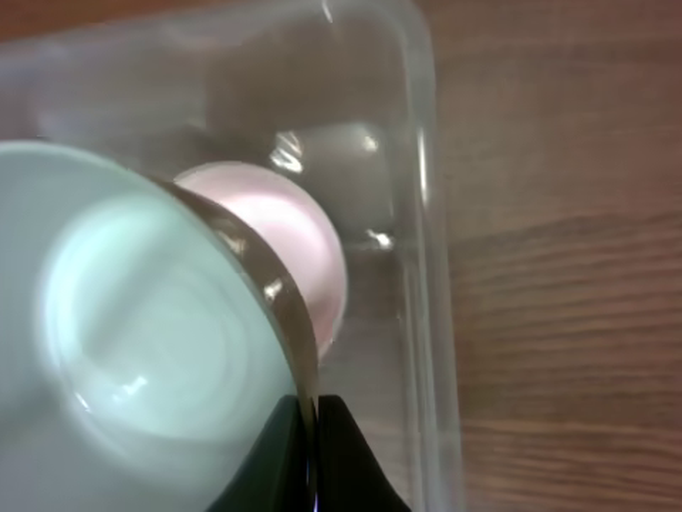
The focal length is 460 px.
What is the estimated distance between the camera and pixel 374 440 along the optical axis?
0.293 metres

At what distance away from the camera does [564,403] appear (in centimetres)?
27.6

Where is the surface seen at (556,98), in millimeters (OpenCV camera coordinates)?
(121, -89, 270)

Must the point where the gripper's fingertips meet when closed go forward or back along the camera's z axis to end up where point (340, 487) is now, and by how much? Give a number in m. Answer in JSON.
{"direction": "back", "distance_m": 0.035}

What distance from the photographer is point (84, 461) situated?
148 mm

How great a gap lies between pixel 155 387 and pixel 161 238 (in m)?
0.050

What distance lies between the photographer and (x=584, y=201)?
0.886 ft

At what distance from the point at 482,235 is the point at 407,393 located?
10.6 cm

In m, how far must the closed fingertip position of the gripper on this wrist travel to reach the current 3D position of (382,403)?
0.208

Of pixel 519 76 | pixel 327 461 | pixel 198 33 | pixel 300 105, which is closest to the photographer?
pixel 327 461

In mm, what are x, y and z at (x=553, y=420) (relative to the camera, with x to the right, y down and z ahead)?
(123, 96, 277)

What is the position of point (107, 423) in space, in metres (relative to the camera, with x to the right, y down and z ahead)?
(-0.080, 0.057, 0.151)

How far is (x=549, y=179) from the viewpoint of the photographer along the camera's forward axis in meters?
0.272

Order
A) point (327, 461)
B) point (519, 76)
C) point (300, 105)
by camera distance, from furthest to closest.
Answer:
point (519, 76)
point (300, 105)
point (327, 461)

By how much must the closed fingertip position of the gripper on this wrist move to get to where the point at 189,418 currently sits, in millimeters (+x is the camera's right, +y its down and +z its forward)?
(-42, 19, 52)

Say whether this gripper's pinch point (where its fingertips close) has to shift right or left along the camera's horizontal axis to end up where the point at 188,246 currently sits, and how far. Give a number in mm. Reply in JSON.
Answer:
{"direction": "left", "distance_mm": 40}

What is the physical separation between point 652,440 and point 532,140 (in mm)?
182

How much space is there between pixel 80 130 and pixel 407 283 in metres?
0.205

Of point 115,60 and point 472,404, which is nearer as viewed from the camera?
point 115,60

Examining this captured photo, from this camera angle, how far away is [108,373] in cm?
15.0

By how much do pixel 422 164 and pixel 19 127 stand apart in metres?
0.224

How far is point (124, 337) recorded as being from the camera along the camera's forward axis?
0.487 ft

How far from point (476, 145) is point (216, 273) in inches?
7.64

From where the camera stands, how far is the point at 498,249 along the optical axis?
278 millimetres

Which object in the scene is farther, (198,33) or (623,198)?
(623,198)

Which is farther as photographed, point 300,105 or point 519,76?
point 519,76

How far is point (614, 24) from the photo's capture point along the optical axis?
264 millimetres
